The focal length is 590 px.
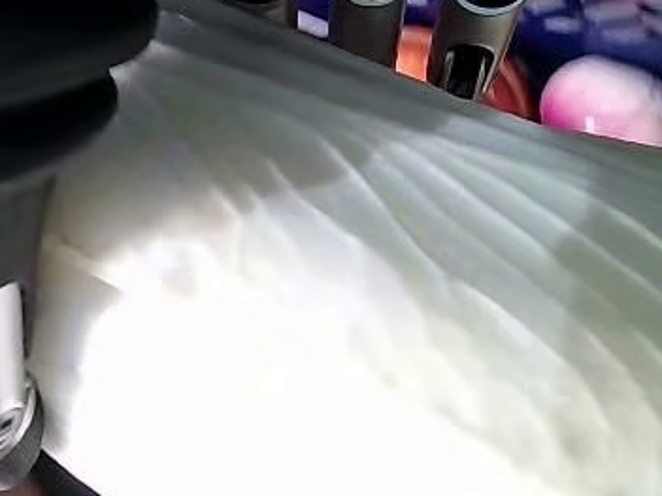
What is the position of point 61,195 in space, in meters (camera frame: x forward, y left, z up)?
(0.091, 0.041, 0.008)

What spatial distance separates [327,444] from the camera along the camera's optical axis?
0.280 feet

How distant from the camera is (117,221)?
90 millimetres

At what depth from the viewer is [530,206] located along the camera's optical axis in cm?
10.2

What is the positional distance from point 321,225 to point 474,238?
0.024 meters

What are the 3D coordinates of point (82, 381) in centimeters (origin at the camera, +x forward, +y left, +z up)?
(9.2, 3.9, -2.1)

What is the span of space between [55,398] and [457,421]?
2.48 inches

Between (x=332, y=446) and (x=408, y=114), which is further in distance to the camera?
(x=408, y=114)

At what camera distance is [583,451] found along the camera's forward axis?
0.079m

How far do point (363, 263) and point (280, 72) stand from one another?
0.045 meters

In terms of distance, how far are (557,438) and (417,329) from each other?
2.3 cm

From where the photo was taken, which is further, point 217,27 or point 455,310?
point 217,27

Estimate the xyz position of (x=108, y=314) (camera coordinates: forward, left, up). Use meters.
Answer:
(0.089, 0.034, -0.010)

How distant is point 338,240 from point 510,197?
32 millimetres

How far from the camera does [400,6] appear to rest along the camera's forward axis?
0.143m

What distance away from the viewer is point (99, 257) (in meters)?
0.088

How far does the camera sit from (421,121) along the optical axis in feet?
0.365

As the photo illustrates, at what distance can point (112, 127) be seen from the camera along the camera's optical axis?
0.099 metres

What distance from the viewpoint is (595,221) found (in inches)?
3.98
